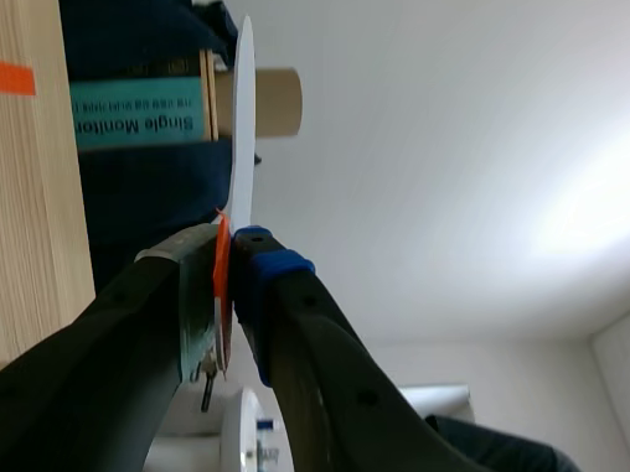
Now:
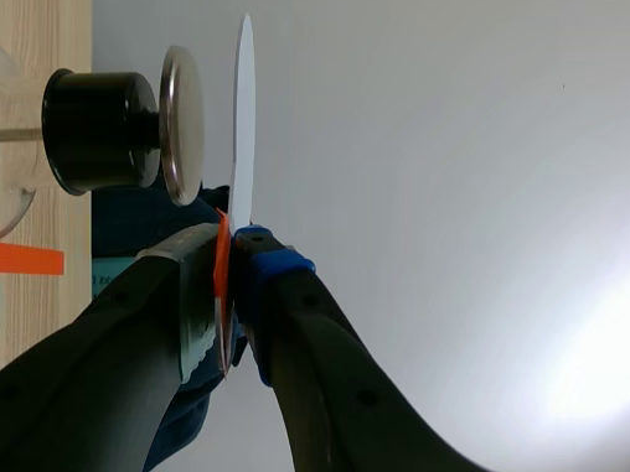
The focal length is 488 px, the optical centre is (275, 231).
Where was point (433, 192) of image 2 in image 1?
[452, 14]
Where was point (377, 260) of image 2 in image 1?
[384, 93]
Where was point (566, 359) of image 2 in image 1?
[566, 198]
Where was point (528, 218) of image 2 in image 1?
[554, 45]
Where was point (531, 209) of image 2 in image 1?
[559, 35]
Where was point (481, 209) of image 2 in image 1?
[504, 35]
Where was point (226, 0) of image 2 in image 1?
out of view
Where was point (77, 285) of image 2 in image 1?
[54, 109]
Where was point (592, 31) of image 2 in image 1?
out of view
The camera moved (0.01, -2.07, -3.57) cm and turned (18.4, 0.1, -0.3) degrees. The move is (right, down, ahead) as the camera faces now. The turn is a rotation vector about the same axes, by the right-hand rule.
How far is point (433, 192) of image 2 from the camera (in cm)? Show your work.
In image 1: (452, 14)
Lens distortion: small
With the camera's turn undone = (452, 14) rotated by (-18.4, -0.1, 0.3) degrees = (437, 184)
Disparity in y = 184 - 192 = -8 px, too small to triangulate
Estimated depth ~ 106.1 cm
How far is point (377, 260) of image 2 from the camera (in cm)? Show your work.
In image 1: (384, 93)
Lens distortion: small
With the camera's turn undone = (384, 93) rotated by (-18.4, -0.1, 0.3) degrees = (379, 254)
Disparity in y = 254 - 260 = -6 px, too small to triangulate
Estimated depth ~ 117.2 cm
